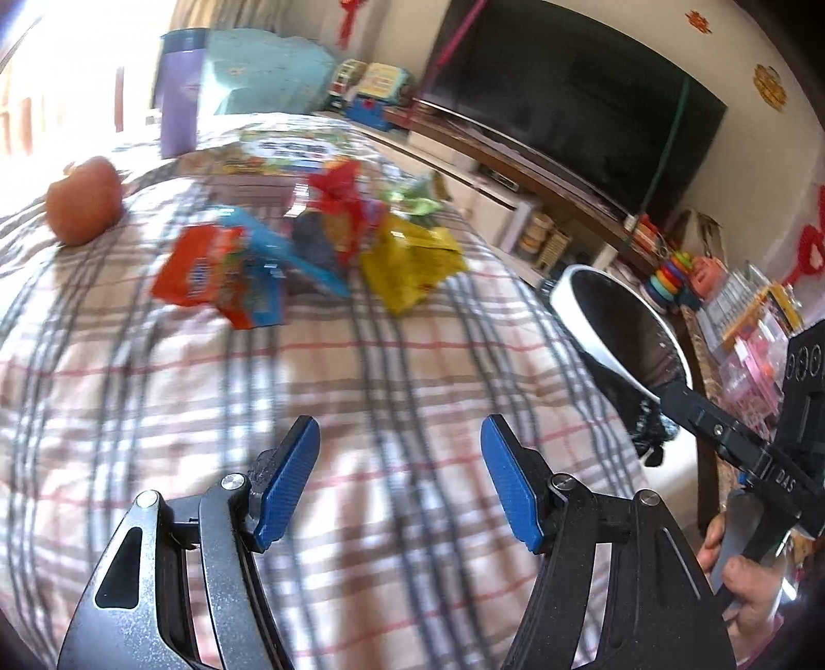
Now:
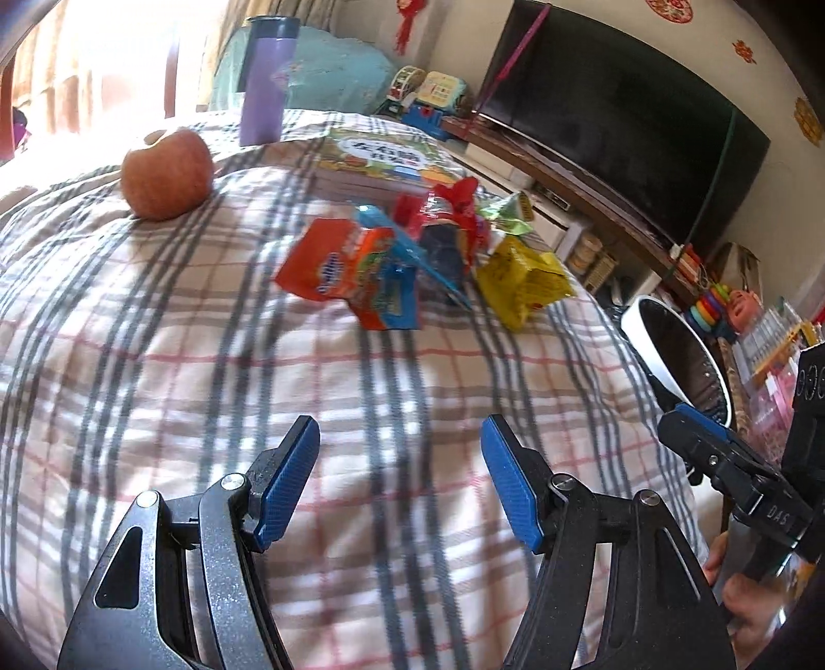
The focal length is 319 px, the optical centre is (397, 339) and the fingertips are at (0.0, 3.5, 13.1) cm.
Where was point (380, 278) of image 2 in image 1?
[251, 277]
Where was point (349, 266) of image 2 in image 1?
[214, 269]
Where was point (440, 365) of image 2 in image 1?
[300, 359]
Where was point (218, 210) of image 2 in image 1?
[125, 228]
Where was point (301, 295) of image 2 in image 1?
[175, 303]
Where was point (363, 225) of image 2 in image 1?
[223, 227]
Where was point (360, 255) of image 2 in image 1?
[222, 257]
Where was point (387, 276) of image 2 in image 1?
[259, 274]
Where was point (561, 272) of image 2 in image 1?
[453, 247]
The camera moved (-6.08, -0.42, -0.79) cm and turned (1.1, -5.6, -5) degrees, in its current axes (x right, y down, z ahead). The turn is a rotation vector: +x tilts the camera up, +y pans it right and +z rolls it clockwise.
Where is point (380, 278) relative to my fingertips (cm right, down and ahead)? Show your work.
Same point in image 1: (251, 277)
Lens distortion: too large to triangulate
Depth ≈ 19.5 cm
Right of the camera = (x - centre x) · depth / focal length = (380 - 397) · 19.5 / 319 = -1.0 cm
Down from the camera = (y - centre y) · depth / focal length = (278 - 339) · 19.5 / 319 = -3.7 cm
From the fingertips = (right, down, depth) - fingertips = (-1.0, -3.7, 19.5) - (0.0, 3.5, 13.1) = (-1.0, -7.2, 6.4) cm
Would the fingertips close on that exact spot? no
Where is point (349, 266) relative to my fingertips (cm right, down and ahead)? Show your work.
Same point in image 1: (214, 269)
Lens distortion: too large to triangulate
Depth ≈ 18.2 cm
Right of the camera = (x - centre x) · depth / focal length = (349 - 397) · 18.2 / 319 = -2.7 cm
Down from the camera = (y - centre y) · depth / focal length = (266 - 339) · 18.2 / 319 = -4.2 cm
From the fingertips = (right, down, depth) - fingertips = (-2.7, -4.2, 18.2) - (0.0, 3.5, 13.1) = (-2.7, -7.7, 5.1) cm
Would the fingertips close on that exact spot? no
